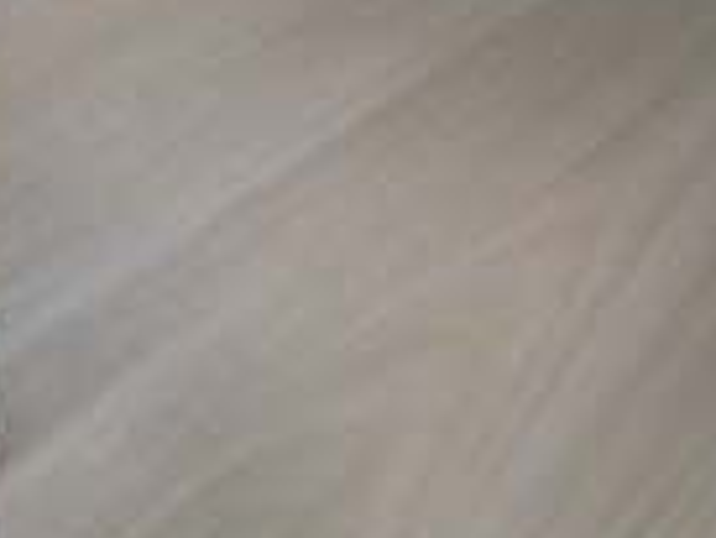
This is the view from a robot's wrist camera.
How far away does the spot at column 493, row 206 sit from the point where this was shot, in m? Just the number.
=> 0.232
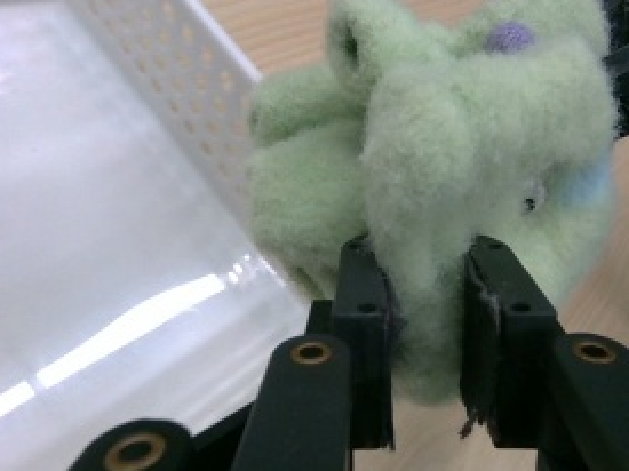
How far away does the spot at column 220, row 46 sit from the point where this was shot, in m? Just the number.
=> 0.217
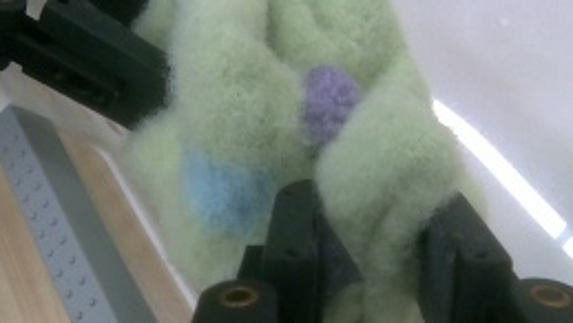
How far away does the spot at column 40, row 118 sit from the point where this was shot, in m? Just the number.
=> 0.149
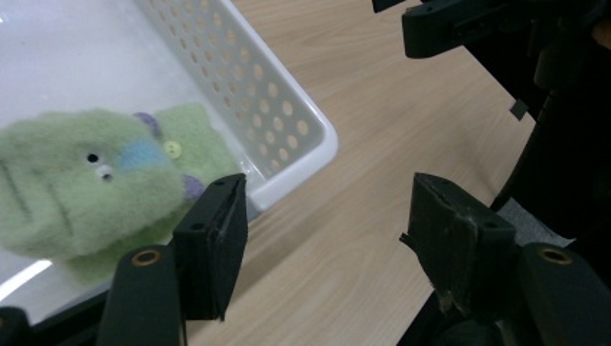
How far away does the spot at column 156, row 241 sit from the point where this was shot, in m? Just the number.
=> 0.164
